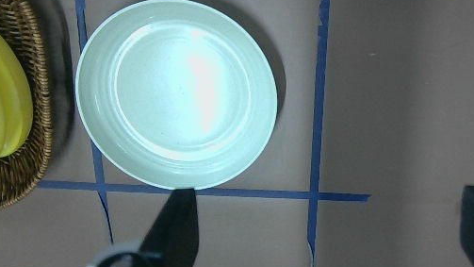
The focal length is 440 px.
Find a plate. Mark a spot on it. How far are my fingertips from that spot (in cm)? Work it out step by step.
Where the fingertips would meet: pixel (328, 197), depth ≈ 15.9 cm
Plate: pixel (177, 91), depth ≈ 44.5 cm
Forward = object depth - fingertip depth = 44.5 - 15.9 = 28.6 cm
Right of the fingertips ≈ -13.2 cm
Down from the fingertips ≈ -3.7 cm
Straight-line distance = √(forward² + right² + down²) = √(28.6² + (-13.2)² + (-3.7)²) = 31.7 cm
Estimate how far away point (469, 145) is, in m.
0.462
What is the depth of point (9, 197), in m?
0.456
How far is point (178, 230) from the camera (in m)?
0.122
